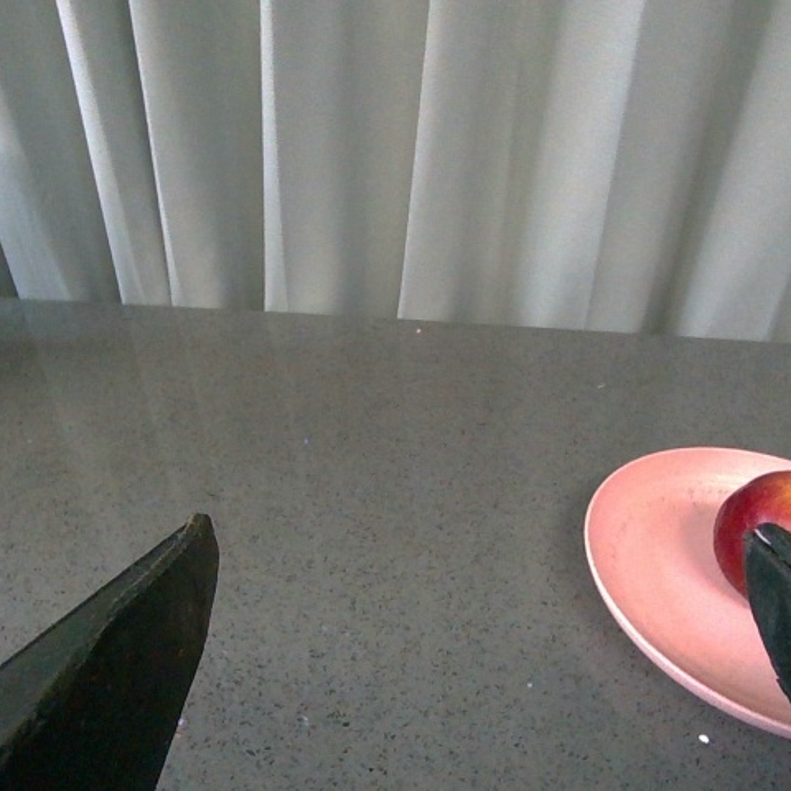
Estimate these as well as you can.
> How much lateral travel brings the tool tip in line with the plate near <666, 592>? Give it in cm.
Right 14.6 cm.
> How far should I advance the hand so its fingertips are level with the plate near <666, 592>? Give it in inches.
8.4 in.
